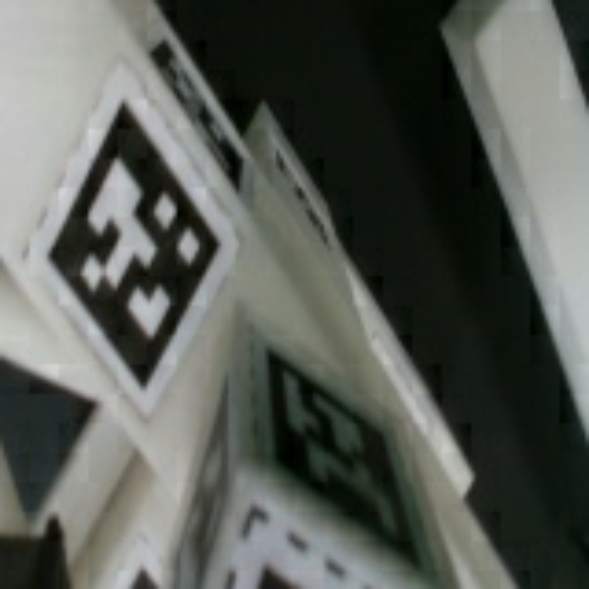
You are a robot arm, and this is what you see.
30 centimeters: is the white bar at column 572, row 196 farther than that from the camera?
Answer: no
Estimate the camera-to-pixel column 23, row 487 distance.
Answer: 20.7 centimeters
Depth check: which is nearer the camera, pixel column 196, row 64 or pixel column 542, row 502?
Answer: pixel column 196, row 64
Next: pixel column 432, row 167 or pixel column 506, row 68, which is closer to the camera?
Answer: pixel column 506, row 68
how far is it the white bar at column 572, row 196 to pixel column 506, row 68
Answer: 3.0 centimeters
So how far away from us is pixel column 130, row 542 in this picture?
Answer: 10.2 centimeters
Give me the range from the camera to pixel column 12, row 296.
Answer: 10.3 centimeters
